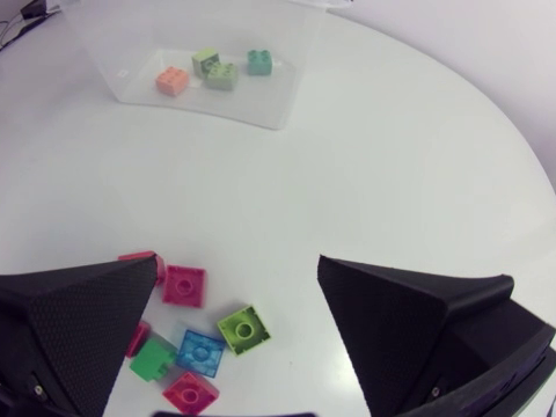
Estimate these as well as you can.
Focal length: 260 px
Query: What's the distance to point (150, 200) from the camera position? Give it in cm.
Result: I'd estimate 23.6 centimetres.
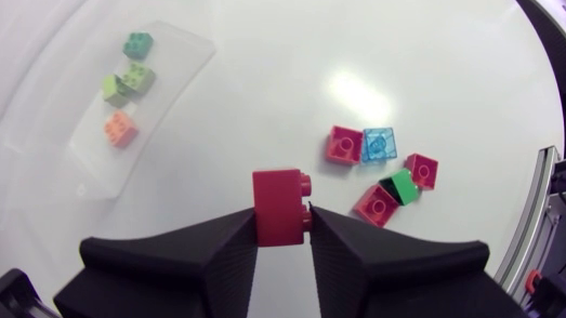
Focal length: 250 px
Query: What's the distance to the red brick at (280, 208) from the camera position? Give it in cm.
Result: I'd estimate 10.0 centimetres.
